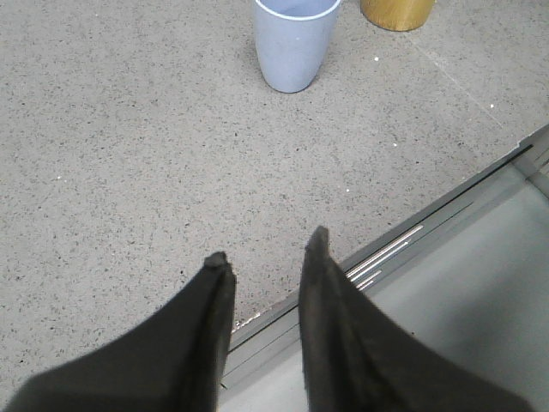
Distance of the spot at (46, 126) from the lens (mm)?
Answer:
409 millimetres
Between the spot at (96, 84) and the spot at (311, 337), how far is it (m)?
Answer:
0.407 metres
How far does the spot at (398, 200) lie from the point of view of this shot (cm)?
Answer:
38.5 centimetres
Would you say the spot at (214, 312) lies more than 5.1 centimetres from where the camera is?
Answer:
Yes
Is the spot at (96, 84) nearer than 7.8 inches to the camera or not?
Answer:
No
